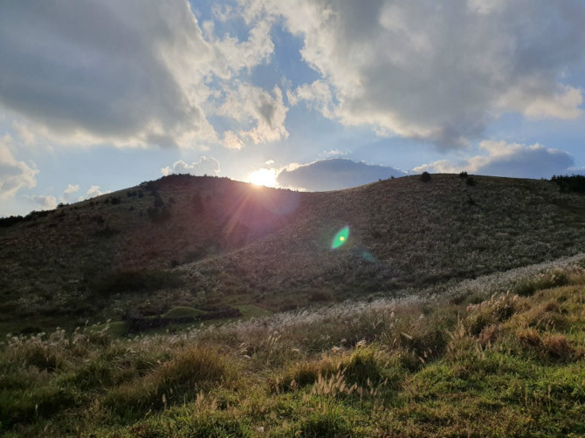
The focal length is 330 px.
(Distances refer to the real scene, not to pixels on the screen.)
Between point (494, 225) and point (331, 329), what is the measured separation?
3643 centimetres

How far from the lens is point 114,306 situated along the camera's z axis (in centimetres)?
2894

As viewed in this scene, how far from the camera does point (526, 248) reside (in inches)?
1224

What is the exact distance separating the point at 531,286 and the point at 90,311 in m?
31.1

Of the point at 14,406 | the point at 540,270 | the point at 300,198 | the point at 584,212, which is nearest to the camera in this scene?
the point at 14,406

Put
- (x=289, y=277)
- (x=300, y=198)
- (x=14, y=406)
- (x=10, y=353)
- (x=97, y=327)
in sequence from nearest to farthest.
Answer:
(x=14, y=406), (x=10, y=353), (x=97, y=327), (x=289, y=277), (x=300, y=198)

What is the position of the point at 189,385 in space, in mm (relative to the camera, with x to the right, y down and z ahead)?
(-1839, 2956, 5848)

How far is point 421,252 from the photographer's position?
34188 millimetres

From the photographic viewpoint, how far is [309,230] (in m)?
46.8

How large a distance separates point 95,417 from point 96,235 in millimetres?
55433

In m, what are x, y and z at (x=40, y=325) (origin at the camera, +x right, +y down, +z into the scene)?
(-18.87, 7.95, 24.66)

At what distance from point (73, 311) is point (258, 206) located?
3845 cm

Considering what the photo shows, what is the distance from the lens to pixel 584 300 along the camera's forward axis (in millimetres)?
9102

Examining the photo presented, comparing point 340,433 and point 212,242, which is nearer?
point 340,433

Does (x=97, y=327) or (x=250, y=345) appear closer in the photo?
(x=250, y=345)

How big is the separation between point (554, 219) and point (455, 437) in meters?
45.1

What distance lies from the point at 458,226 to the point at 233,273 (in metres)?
27.1

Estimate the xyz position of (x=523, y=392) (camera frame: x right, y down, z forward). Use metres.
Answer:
(3.38, 2.53, 4.81)

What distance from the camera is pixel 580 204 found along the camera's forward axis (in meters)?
43.2

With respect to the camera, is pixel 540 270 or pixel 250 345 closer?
pixel 250 345

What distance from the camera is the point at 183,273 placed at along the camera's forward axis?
3731 centimetres

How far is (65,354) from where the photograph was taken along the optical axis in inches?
312

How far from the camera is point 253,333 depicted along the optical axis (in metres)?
10.7
